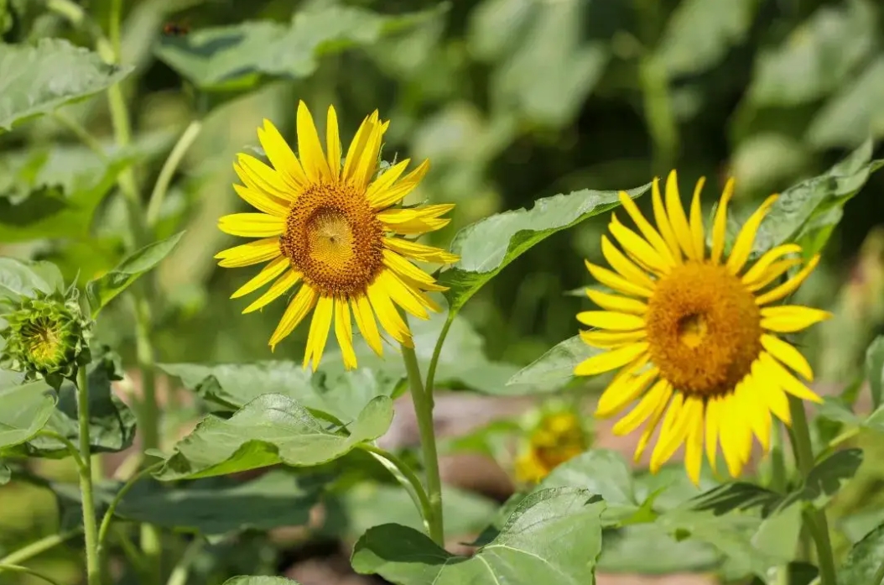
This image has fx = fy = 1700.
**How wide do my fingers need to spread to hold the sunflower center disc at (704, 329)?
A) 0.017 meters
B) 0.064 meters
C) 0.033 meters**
B)

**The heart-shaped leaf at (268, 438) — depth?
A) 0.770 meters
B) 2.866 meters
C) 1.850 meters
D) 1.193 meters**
A)

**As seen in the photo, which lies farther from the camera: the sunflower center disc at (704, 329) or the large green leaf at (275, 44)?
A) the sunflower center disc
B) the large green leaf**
B)

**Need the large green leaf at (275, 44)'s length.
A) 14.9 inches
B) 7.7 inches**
B)

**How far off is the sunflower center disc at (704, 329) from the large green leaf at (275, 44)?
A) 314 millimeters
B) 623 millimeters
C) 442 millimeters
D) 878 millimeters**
C)

